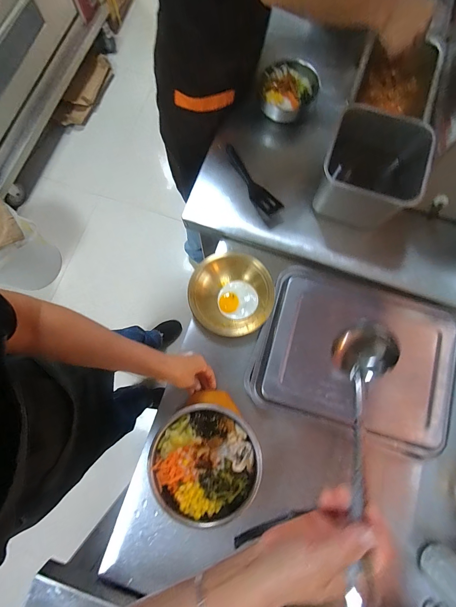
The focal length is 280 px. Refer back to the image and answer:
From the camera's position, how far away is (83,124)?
1.499m

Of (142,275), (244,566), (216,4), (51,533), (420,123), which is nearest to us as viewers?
(244,566)

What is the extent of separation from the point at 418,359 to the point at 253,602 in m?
0.477

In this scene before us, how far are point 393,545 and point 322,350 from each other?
1.379ft

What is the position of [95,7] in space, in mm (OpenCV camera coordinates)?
(-653, -1469, 1389)

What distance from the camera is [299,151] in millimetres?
713

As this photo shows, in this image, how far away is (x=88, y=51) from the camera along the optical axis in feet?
4.687

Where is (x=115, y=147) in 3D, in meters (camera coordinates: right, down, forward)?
(-0.608, -0.845, 1.519)

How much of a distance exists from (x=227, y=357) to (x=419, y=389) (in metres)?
0.367

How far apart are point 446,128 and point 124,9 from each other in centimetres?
204.9

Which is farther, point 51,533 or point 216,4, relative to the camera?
point 51,533

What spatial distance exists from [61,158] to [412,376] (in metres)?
1.778

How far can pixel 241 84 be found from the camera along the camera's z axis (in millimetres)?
587

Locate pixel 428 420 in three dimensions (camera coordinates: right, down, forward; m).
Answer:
(0.375, 0.219, 0.524)

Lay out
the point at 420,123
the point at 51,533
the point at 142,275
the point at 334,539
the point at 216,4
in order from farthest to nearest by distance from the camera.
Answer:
the point at 142,275 > the point at 51,533 > the point at 420,123 > the point at 216,4 > the point at 334,539

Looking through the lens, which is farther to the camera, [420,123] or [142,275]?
[142,275]

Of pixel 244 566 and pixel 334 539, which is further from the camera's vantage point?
pixel 244 566

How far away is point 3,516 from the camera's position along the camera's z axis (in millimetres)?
240

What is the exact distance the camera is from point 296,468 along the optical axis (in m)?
0.528

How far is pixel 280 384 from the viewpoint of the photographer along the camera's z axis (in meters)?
0.529

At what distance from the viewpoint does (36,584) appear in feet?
1.572

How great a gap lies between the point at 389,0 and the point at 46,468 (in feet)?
2.914

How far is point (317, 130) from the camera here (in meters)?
0.667
